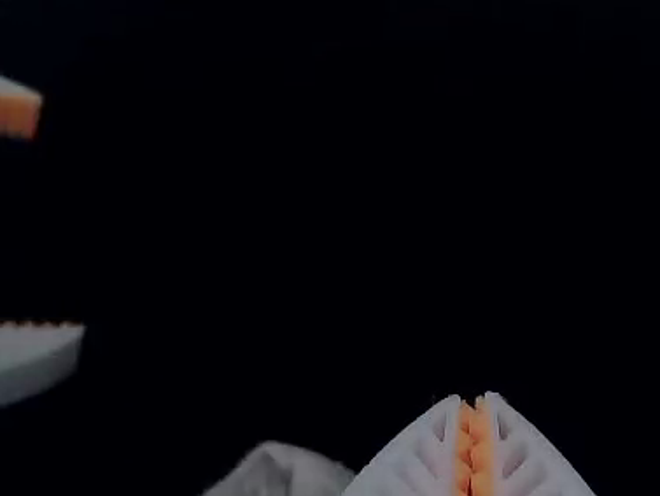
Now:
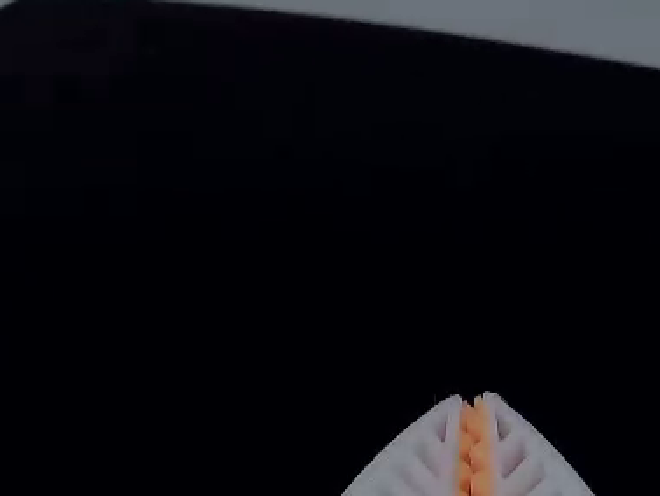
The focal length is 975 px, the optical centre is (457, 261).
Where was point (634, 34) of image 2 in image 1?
out of view
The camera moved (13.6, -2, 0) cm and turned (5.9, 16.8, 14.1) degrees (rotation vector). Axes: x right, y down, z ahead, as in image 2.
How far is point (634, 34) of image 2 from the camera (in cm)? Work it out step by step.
In image 1: out of view, so can't triangulate
Depth by eye ≈ 74.1 cm
